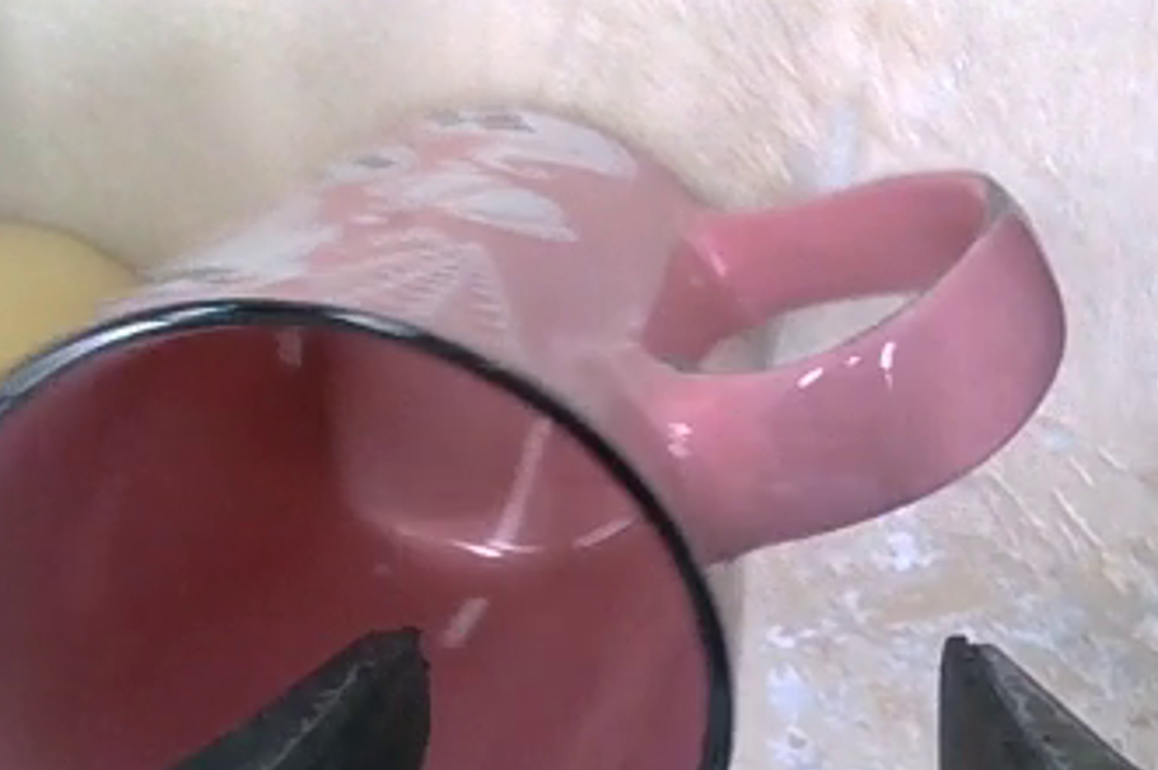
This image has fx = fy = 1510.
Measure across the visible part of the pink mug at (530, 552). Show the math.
True span ≈ 7.0 cm
Edges: (163, 276), (731, 703)
Span in the image = √((731 - 163)² + (703 - 276)²) = 711 px
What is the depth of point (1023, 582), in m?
0.275
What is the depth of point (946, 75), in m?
0.242
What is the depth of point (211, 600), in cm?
20.8
